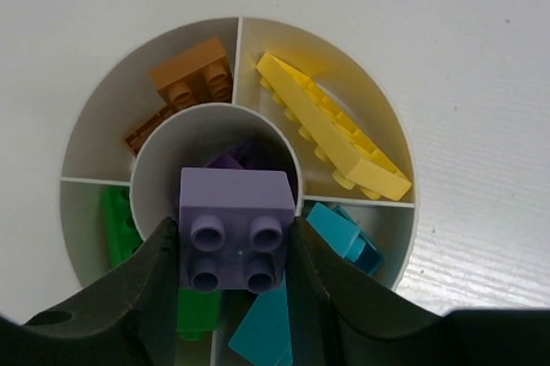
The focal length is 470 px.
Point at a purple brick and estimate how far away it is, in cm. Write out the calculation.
Pixel: (236, 212)
Endpoints: (234, 288), (238, 170)
Span in the image = sqrt((238 - 234)^2 + (288 - 170)^2) = 118 px
True span: about 3.6 cm
Distance = focal length * true span / span in the image = 470 * 3.6 / 118 = 14.3 cm
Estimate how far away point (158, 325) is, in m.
0.095
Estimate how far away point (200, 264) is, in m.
0.136
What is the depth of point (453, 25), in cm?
27.4
